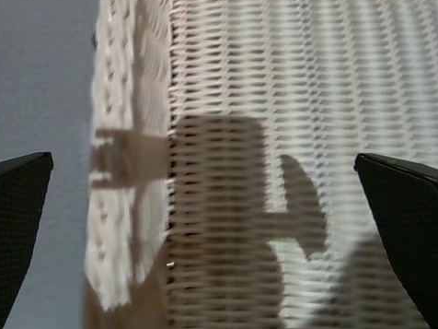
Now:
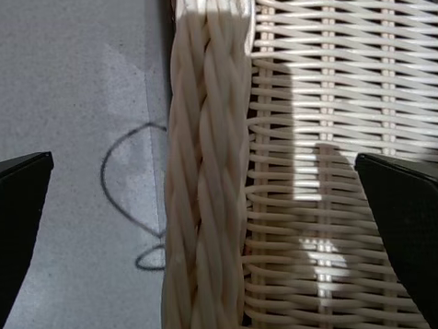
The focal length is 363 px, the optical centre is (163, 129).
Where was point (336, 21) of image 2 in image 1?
[229, 140]
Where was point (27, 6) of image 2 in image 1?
[6, 88]
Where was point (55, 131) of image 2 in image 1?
hidden
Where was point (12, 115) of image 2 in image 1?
out of view
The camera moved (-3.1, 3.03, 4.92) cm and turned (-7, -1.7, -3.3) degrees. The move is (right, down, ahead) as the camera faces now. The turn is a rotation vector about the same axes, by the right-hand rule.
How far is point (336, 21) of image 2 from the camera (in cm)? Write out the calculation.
In image 1: (229, 140)
Lens distortion: small
Without the rotation = (229, 140) rotated by (7, 1.7, 3.3) degrees = (241, 100)
Disparity in x = 241 − 336 = -95 px
Pixels from centre = 241 − 163 = 78 px
Depth = (focal length × move right − pixels from centre × move ahead) / disparity = (363 × (-3.1) − 78 × 4.92) / (-95) = (-1125.3 − 383.76) / (-95) = -1509.06 / (-95) = 15.9 cm
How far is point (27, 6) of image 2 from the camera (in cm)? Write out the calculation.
In image 1: (6, 88)
Lens distortion: small
Without the rotation = (6, 88) rotated by (7, 1.7, 3.3) degrees = (19, 34)
Disparity in y = 34 − 6 = 28 px
Pixels from centre = 34 − 129 = -95 px
Depth = (focal length × move down − pixels from centre × move ahead) / disparity = (363 × 3.03 − (-95) × 4.92) / 28 = (1099.89 − (-467.4)) / 28 = 1567.29 / 28 = 56.0 cm
